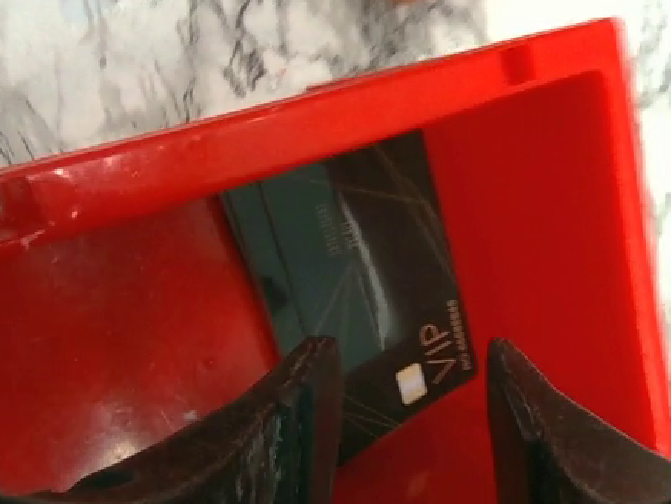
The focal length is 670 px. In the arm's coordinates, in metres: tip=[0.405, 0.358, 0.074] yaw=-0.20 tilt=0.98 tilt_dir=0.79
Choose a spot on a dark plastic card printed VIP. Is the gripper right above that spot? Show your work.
Dark plastic card printed VIP: pixel (338, 231)
Going straight down, the gripper lands at: (315, 323)
Error right in the picture ≈ 0.007 m
Error up in the picture ≈ 0.025 m
Picture right, in the arm's axes = (cos(yaw), sin(yaw)) = (cos(-0.20), sin(-0.20)) = (0.980, -0.199)
Picture up, in the arm's axes = (-sin(yaw), cos(yaw)) = (0.199, 0.980)
Move = error right × picture right + error up × picture up = 0.007 × (0.980, -0.199) + 0.025 × (0.199, 0.980) = (0.012, 0.023) m
New position = tip + move = (0.405, 0.358) + (0.012, 0.023) = (0.417, 0.381) m
Distance to move = √(0.012² + 0.023²) = 0.026 m
Lined up (within 0.02 m)? 0.026 ≥ 0.02, so no
